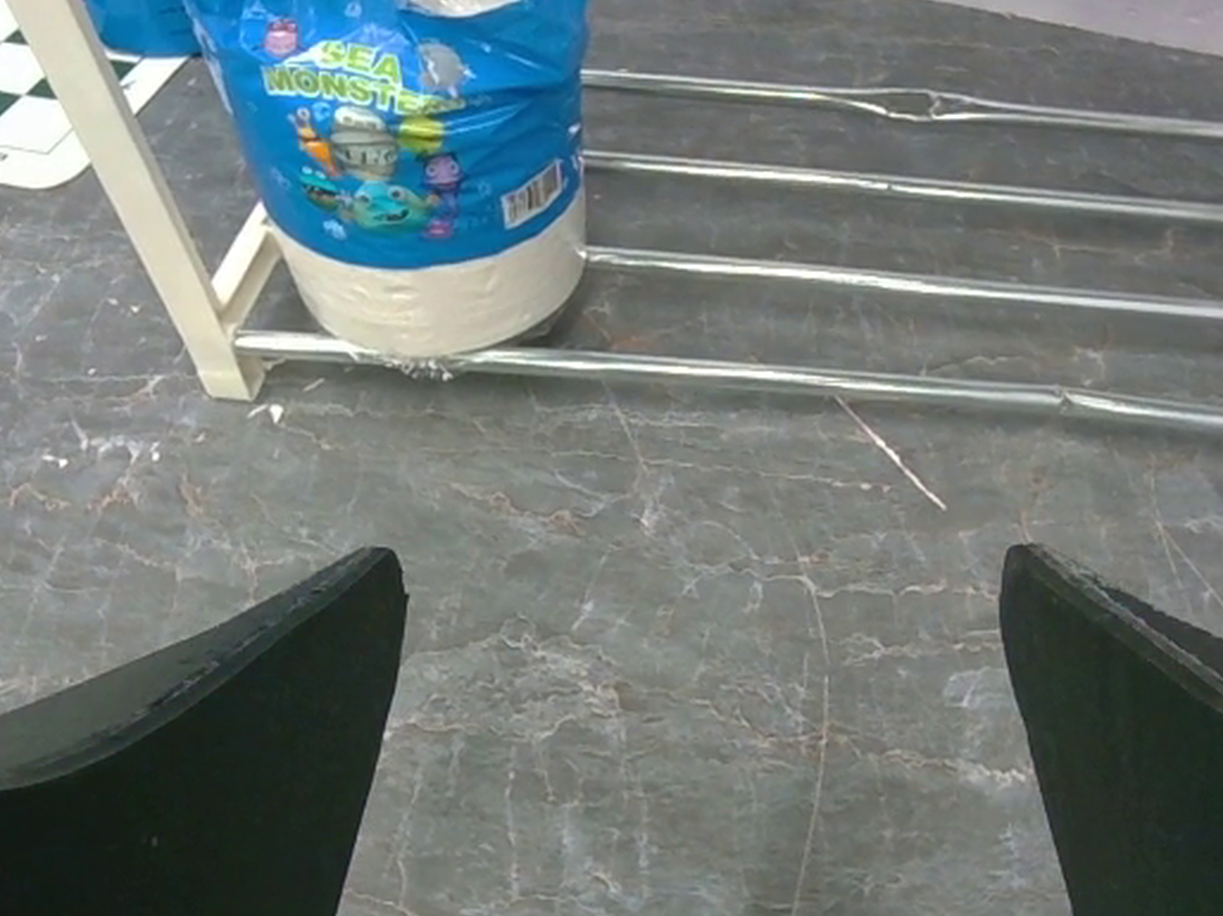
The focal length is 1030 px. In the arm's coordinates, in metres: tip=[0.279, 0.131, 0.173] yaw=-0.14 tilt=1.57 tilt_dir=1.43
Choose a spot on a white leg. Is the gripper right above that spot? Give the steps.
White leg: at (132, 184)
Spot straight below the gripper: (688, 897)
Error right in the image ≈ -0.166 m
Error up in the image ≈ 0.167 m
Image right, in the arm's axes = (cos(yaw), sin(yaw)) = (cos(-0.14), sin(-0.14)) = (0.990, -0.140)
Image up, in the arm's axes = (-sin(yaw), cos(yaw)) = (0.140, 0.990)
Move = error right × image right + error up × image up = -0.166 × (0.990, -0.140) + 0.167 × (0.140, 0.990) = (-0.141, 0.189) m
Target = tip + move = (0.279, 0.131) + (-0.141, 0.189) = (0.138, 0.320) m
Length of the move = √((-0.141)² + 0.189²) = 0.236 m
Lined up (within 0.02 m)? 0.236 ≥ 0.02, so no
